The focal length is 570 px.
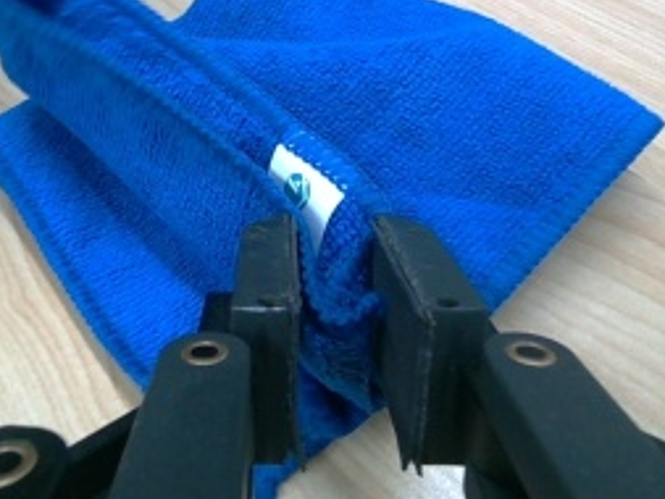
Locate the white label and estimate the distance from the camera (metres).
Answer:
(300, 187), 0.107 metres

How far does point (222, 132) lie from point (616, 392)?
0.104 meters

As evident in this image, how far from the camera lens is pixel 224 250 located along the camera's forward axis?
114 mm

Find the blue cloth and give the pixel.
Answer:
(408, 80)

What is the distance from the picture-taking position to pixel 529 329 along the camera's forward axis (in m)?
0.143

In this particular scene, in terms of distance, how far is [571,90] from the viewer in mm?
146

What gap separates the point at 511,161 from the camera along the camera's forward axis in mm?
139

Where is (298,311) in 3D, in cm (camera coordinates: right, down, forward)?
(-0.4, 0.8, 7.3)

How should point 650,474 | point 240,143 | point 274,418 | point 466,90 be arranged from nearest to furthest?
point 650,474, point 274,418, point 240,143, point 466,90

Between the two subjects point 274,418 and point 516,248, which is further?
point 516,248

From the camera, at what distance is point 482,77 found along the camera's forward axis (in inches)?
5.83

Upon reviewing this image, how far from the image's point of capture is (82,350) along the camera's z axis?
14.2 centimetres

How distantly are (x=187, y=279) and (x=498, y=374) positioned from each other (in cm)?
8.4

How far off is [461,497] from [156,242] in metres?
0.090

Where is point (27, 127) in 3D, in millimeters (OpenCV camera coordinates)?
(-93, -37, 165)

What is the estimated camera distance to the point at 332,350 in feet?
0.314

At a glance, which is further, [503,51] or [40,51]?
[503,51]

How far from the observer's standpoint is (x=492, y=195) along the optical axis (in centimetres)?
13.4

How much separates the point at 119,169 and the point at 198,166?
2.6 cm
